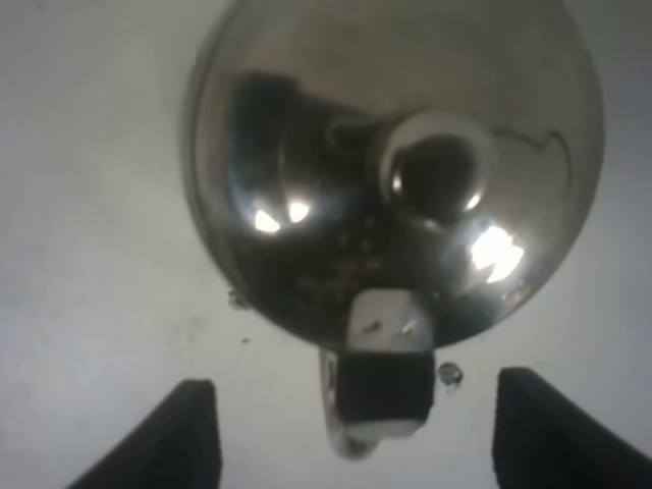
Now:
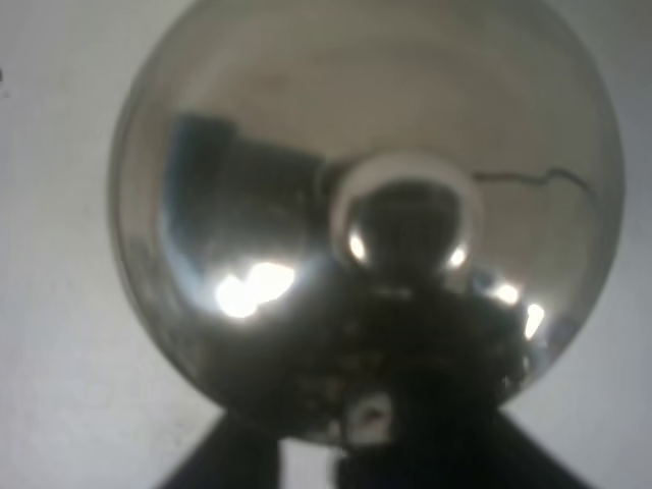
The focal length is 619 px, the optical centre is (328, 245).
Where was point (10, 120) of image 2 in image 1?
[32, 26]
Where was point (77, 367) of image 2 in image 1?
[93, 265]
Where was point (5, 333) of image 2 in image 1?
[25, 231]
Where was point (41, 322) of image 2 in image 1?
[59, 222]
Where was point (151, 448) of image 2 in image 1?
[161, 343]
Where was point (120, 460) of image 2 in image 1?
[132, 354]
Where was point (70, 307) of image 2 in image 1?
[87, 208]
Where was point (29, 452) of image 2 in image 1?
[46, 344]
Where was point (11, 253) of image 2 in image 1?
[32, 154]
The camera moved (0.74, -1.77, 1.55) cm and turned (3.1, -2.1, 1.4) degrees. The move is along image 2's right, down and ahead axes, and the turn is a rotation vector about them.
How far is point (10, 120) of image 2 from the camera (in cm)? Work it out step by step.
In image 1: (32, 26)
Lens distortion: small
With the camera's turn undone = (32, 26) rotated by (-3.1, 2.1, -1.4) degrees = (59, 73)
Parallax in x = 59 - 10 = 49 px
Pixels from centre = 59 - 328 = -269 px
Depth = (focal length * move right - pixels from centre * move ahead) / parallax = (619 * 0.74 - (-269) * 1.55) / 49 = (458.06 - (-416.95)) / 49 = 875.01 / 49 = 17.9 cm
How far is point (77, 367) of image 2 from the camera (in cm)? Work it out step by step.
In image 1: (93, 265)
Lens distortion: small
With the camera's turn undone = (93, 265) rotated by (-3.1, 2.1, -1.4) degrees = (119, 304)
Parallax in y = 304 - 367 = -63 px
Pixels from centre = 304 - 245 = 59 px
Depth = (focal length * move down - pixels from centre * move ahead) / parallax = (619 * (-1.77) - 59 * 1.55) / (-63) = (-1095.63 - 91.45) / (-63) = -1187.08 / (-63) = 18.8 cm
